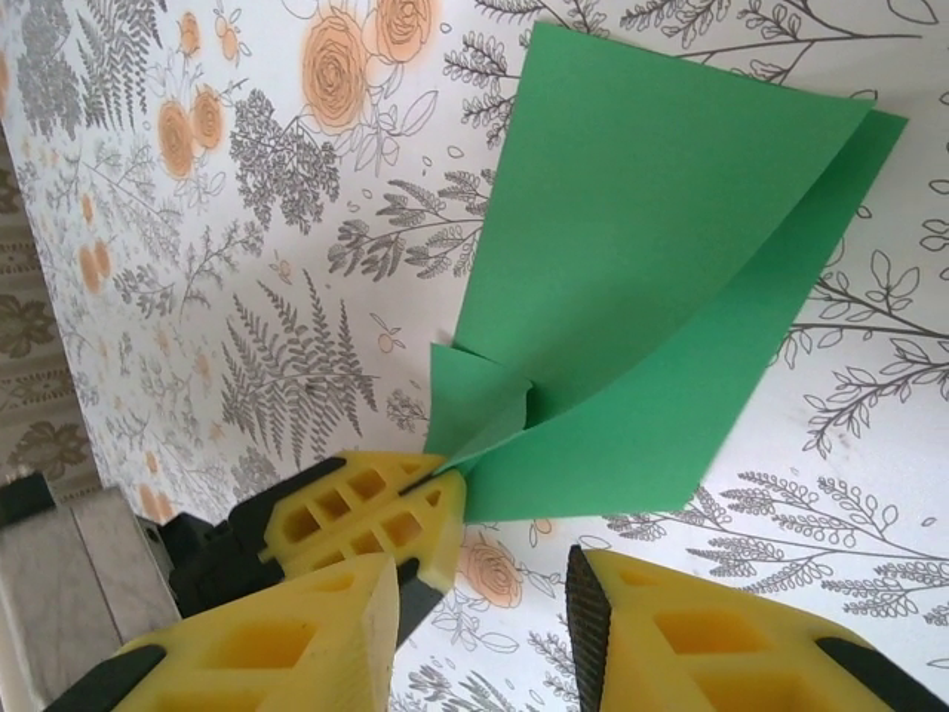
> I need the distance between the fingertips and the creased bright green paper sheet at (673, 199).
Roughly 10 cm.
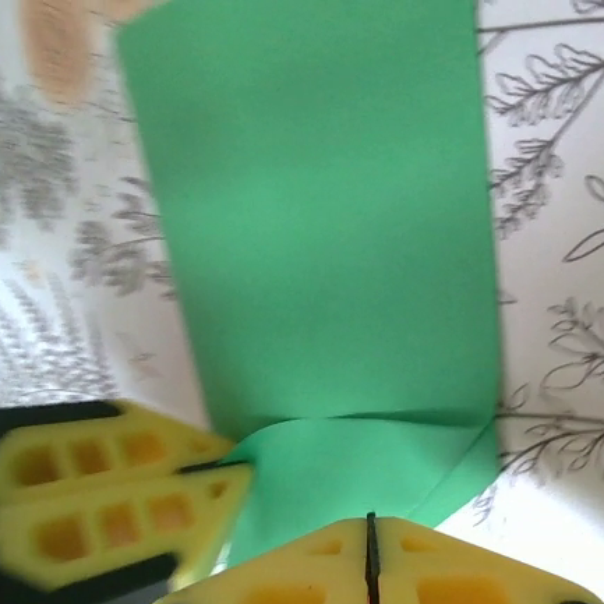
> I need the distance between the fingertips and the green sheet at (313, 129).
Roughly 8 cm.
